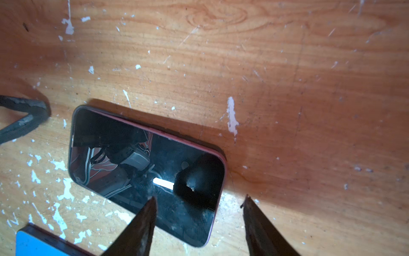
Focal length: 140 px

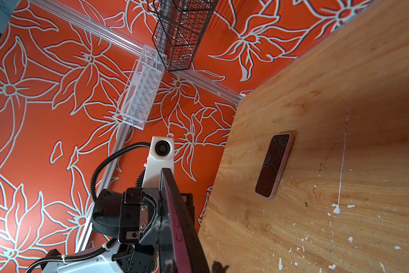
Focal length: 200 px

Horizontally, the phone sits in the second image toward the right.
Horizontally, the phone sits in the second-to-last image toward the left.
